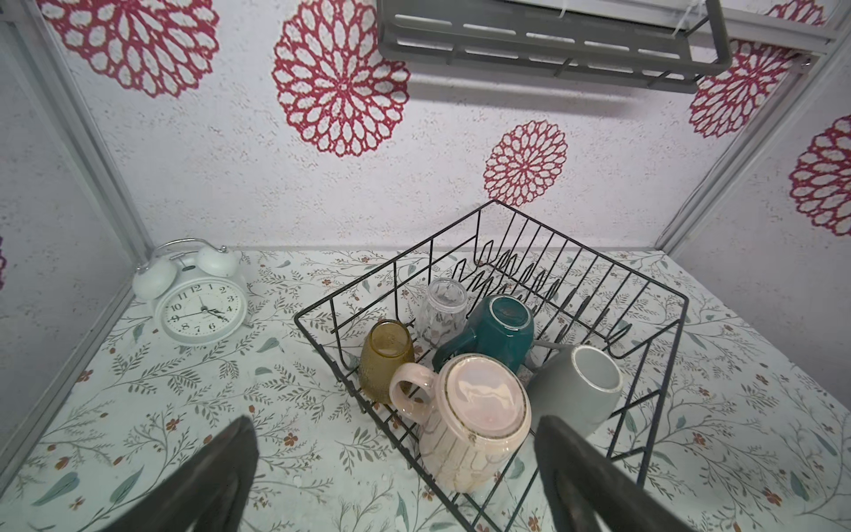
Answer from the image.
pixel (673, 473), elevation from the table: 0 inches
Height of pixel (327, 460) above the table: 0 inches
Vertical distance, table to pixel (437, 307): 4 inches
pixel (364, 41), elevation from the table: 13 inches
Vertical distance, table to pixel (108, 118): 9 inches
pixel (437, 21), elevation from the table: 14 inches
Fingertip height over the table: 11 inches
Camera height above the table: 15 inches
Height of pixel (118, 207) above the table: 4 inches
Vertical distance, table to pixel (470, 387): 6 inches
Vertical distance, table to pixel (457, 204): 3 inches
